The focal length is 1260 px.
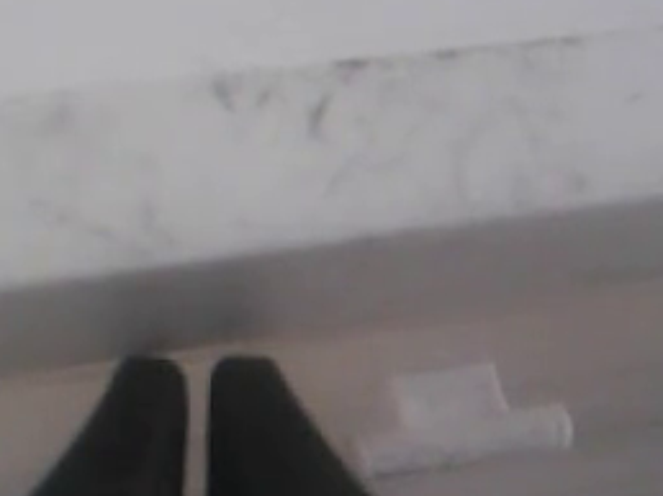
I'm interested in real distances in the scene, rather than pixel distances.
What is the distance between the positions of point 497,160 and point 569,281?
1.9cm

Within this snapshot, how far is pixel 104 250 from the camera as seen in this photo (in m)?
0.11

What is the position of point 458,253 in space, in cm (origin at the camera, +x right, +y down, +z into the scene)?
(1.2, 0.0, 12.0)

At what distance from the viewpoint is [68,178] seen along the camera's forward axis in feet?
0.36

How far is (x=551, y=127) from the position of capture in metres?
0.12

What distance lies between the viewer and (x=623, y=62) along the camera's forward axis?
12.7 centimetres

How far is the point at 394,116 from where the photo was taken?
11.9 cm

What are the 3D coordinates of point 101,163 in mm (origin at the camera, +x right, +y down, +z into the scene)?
(-20, -7, 110)

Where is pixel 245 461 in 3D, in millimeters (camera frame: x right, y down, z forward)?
(-6, 16, 94)

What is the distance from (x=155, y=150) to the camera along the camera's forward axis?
11.2 cm

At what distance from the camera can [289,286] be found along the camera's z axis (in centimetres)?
11.7

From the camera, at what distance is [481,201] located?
0.382 ft

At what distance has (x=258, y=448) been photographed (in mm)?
95

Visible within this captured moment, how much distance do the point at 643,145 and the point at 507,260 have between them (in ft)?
0.06
